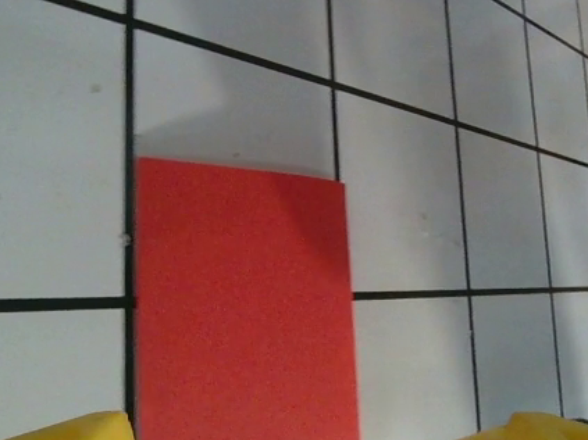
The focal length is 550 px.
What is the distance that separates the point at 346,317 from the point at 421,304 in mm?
55

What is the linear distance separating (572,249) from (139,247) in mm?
335

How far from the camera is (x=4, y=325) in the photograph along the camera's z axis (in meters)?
0.160

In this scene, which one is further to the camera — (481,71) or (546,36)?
(546,36)

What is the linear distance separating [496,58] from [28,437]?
0.365 m

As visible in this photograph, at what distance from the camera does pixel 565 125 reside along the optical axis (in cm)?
42.2

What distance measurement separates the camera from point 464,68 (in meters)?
0.340

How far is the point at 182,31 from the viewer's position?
0.700 feet

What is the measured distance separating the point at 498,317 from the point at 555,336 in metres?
0.073

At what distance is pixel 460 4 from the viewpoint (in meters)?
0.347

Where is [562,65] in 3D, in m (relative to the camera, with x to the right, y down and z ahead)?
(0.215, -0.123, 0.436)

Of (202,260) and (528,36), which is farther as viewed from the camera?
(528,36)

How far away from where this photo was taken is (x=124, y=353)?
0.181 m

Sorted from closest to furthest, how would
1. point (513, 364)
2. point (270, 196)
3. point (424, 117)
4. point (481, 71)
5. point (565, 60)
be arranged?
point (270, 196), point (424, 117), point (513, 364), point (481, 71), point (565, 60)

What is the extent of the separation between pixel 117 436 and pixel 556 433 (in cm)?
6.7

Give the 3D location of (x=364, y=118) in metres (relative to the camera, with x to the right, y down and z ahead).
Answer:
(0.035, -0.050, 0.273)

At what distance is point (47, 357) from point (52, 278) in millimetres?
24

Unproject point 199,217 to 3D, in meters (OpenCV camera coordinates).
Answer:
(-0.035, -0.001, 0.206)

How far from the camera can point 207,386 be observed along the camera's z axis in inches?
7.78

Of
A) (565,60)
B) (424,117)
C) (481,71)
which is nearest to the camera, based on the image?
(424,117)

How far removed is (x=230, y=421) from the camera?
201 mm

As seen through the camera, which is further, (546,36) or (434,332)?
(546,36)

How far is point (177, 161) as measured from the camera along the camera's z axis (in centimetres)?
20.3
